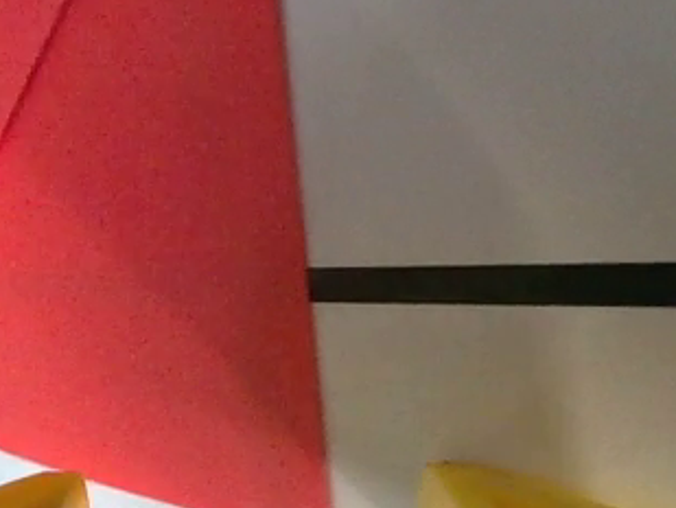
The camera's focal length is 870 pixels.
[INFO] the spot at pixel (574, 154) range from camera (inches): 3.1
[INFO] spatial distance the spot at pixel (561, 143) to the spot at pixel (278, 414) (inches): 1.8
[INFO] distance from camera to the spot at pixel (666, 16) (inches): 2.8
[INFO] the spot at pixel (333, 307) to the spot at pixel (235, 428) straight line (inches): 0.9
